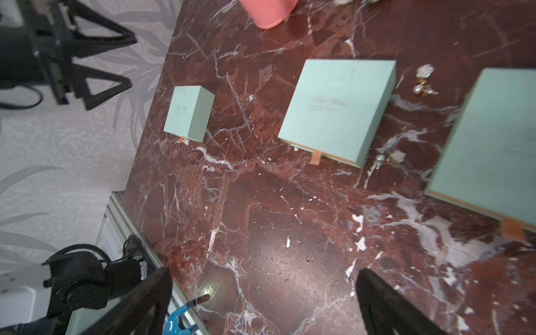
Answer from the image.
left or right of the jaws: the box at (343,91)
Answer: Confirmed: right.
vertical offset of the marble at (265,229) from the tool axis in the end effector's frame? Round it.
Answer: You'd move 0.10 metres down.
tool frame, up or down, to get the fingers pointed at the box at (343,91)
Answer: It's up.
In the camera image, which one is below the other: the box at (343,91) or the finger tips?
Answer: The finger tips appear below the box at (343,91) in the camera image.
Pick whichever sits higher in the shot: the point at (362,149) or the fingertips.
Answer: The point at (362,149) is higher in the shot.
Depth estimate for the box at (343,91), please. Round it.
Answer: Somewhere near 0.19 metres.
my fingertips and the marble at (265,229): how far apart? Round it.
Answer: Distance is 0.17 metres.
